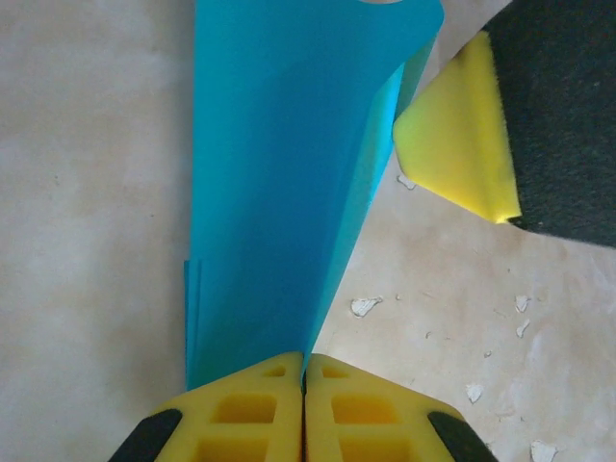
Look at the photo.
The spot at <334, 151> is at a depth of 11.9 cm.
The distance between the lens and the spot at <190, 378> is 8.7 cm.
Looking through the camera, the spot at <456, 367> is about 13.0 cm away.
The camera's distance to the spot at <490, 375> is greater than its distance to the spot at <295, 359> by 5.2 cm.
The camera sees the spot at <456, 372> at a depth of 12.9 cm.
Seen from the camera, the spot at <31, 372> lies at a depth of 7.4 cm.
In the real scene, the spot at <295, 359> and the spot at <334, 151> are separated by 6.5 cm, point to point.
